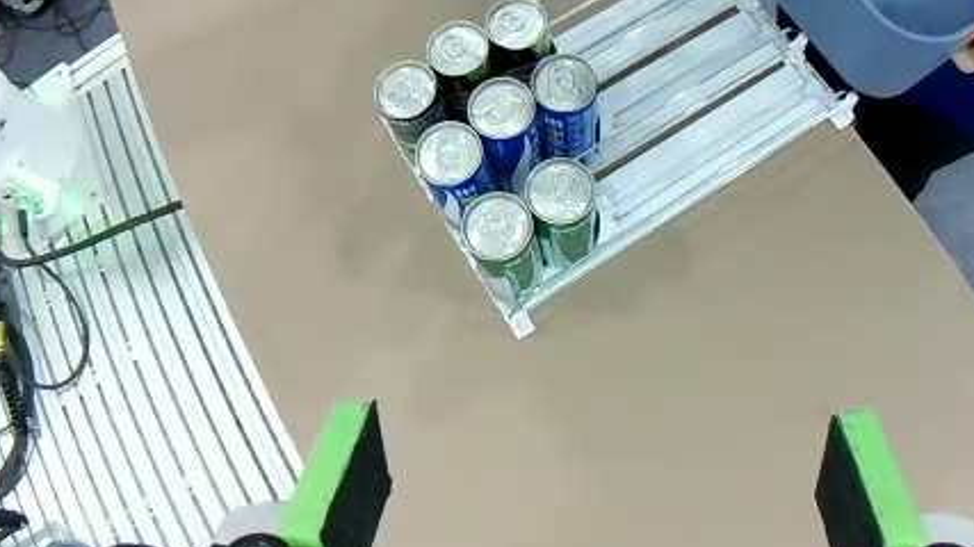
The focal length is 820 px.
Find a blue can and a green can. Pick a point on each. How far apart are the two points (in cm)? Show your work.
Blue can: pixel (450, 153), depth ≈ 60.6 cm
Green can: pixel (562, 188), depth ≈ 59.8 cm
Offset across the image ≈ 8.8 cm
Depth offset = 60.6 - 59.8 = 0.8 cm
Total distance = sqrt(offset across the image^2 + depth offset^2) = sqrt(8.8^2 + 0.8^2) = 8.8 cm
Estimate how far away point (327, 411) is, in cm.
68.1
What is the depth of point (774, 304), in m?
0.707
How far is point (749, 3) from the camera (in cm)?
80.0
